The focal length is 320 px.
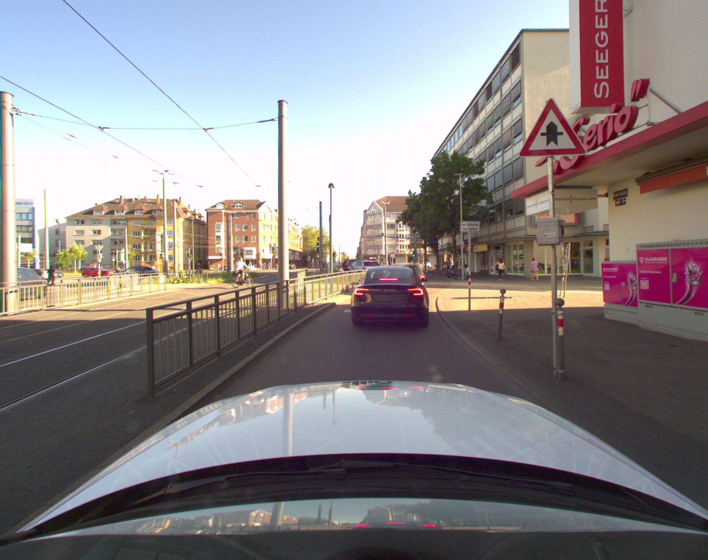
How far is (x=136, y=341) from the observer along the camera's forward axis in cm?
607

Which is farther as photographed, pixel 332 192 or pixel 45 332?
pixel 332 192

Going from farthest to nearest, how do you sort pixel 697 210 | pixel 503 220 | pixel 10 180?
pixel 503 220 > pixel 10 180 > pixel 697 210

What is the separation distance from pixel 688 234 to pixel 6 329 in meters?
14.7

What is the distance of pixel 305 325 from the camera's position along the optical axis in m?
7.70

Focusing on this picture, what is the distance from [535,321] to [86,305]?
14262 millimetres

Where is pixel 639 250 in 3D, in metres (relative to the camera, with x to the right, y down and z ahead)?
(5.89, -0.60, 6.32)

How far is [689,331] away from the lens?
549 cm

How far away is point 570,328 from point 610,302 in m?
1.86

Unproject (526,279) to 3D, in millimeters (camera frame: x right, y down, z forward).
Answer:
(12716, -34, 22953)

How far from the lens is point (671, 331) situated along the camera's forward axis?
580 cm

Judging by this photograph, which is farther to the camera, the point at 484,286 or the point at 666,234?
the point at 484,286

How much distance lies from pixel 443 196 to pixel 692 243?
22.5 metres

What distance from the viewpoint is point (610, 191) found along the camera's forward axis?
298 inches

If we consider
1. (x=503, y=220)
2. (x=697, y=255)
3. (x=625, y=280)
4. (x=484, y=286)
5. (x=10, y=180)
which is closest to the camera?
(x=697, y=255)

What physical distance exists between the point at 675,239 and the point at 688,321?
171cm

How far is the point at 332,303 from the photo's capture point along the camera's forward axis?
35.9 ft

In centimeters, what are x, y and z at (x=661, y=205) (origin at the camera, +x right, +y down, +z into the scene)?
(641, -153, 631)

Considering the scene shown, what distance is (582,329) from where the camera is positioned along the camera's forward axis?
6459 millimetres

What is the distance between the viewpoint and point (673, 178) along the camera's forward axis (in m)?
5.65

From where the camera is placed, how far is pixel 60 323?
8.34m

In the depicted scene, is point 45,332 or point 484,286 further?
point 484,286

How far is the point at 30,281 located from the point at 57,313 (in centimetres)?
115
